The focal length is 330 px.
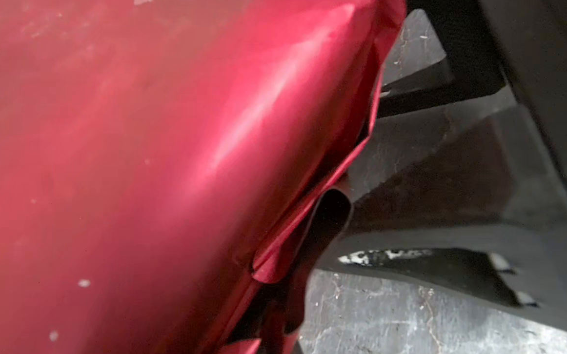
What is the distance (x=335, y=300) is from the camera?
12.5cm

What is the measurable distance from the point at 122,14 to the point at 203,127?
0.157 feet

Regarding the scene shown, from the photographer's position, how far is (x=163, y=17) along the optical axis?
0.08 metres

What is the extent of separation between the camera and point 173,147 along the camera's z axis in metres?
0.07

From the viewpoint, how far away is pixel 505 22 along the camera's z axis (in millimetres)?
67

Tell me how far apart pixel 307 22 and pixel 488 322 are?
113 millimetres

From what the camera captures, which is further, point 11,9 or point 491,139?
point 11,9

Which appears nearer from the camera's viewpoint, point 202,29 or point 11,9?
point 202,29

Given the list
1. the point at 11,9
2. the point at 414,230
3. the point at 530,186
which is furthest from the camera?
the point at 11,9

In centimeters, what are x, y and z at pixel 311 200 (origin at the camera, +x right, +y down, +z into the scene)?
(0.7, 0.5, 8.0)

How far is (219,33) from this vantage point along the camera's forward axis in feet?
0.23

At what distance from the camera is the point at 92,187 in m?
0.06

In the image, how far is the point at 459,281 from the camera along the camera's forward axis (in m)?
0.10

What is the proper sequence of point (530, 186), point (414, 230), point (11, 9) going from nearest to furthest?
point (530, 186) → point (414, 230) → point (11, 9)

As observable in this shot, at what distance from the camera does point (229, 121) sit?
6.4 centimetres

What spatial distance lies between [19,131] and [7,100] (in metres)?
0.01

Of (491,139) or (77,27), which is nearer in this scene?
(491,139)

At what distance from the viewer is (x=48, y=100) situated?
77 mm

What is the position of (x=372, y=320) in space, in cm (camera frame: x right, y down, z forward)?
(3.2, 4.9, 12.0)

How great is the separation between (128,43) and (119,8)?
0.02 metres

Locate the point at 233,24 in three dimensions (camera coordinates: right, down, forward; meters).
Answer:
(-0.011, -0.031, 0.071)

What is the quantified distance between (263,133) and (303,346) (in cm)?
8.5

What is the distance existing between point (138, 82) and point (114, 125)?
0.01m
